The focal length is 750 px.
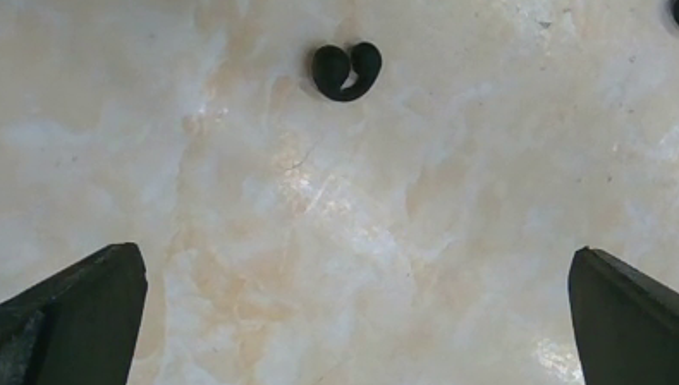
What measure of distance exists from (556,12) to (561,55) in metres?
0.018

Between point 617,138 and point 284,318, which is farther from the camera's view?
point 617,138

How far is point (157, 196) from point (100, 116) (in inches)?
1.40

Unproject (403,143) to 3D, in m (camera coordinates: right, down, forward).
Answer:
(0.026, -0.020, 0.298)

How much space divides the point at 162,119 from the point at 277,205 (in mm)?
54

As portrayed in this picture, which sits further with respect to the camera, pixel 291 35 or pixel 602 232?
pixel 602 232

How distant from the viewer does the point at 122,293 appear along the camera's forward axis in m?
0.139

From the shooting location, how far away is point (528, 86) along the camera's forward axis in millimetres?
308

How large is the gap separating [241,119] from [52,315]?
0.177 metres

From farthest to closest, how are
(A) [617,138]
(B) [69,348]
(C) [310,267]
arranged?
(A) [617,138] → (C) [310,267] → (B) [69,348]

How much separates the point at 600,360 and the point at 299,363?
0.190m

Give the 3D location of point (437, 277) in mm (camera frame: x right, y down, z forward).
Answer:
(41, 36, 314)

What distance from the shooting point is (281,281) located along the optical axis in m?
0.296

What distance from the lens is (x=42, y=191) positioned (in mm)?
265

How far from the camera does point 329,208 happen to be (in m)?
0.295

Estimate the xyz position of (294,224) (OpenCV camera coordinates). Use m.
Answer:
(-0.017, 0.012, 0.293)

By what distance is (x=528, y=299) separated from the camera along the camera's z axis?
0.329 meters

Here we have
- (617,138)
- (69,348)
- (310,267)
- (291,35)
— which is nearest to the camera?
(69,348)

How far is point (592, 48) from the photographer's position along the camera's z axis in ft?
1.024

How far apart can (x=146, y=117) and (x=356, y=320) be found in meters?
0.117

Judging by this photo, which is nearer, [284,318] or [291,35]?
[291,35]

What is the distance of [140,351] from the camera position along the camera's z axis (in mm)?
286

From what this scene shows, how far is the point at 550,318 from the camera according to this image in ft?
1.094
